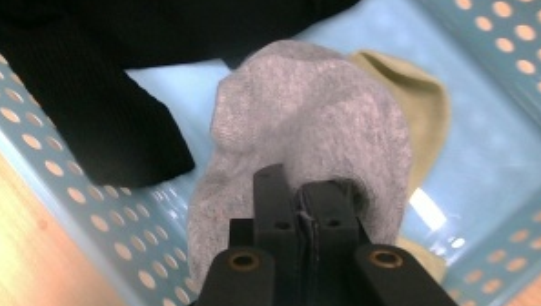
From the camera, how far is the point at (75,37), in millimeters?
Close to 220 mm.
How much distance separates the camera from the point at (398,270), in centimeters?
Depth: 7 cm.
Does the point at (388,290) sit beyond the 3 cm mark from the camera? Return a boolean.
True
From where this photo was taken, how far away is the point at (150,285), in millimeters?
156 mm or so.
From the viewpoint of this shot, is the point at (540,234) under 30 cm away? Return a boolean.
True
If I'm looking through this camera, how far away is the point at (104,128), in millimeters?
Depth: 201 mm.
